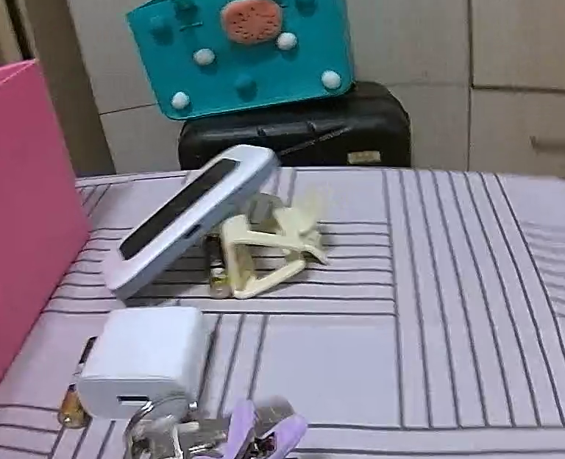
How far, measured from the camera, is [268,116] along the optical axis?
80.9 centimetres

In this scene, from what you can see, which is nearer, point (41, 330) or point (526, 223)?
point (41, 330)

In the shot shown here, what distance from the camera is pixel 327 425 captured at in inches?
7.14

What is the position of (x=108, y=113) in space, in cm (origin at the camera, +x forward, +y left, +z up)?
(100.7, 32.5, 23.3)

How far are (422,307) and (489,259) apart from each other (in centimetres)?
5.1

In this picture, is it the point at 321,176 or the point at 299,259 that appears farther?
the point at 321,176

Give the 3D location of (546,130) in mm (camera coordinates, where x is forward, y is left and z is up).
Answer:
(958, -500, 210)

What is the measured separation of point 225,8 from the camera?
70.9 cm

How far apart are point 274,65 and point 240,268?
0.59m

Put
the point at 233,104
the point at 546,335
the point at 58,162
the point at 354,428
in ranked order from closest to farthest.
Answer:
the point at 354,428 < the point at 546,335 < the point at 58,162 < the point at 233,104

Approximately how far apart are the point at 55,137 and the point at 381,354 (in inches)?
7.65

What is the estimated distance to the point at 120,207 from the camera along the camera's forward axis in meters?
0.34

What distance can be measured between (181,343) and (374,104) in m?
0.69

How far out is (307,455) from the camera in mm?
171

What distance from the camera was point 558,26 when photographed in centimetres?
85.0

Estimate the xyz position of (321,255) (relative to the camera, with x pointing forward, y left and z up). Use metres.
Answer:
(0.260, -0.018, -0.012)

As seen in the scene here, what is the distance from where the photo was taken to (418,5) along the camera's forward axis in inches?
34.26

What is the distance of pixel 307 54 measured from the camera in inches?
30.35

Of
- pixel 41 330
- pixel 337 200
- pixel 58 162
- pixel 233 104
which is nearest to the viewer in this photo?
pixel 41 330

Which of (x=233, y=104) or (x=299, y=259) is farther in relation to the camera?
(x=233, y=104)

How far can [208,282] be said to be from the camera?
0.845ft

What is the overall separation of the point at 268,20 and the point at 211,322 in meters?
0.59

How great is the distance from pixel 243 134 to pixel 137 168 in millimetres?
352
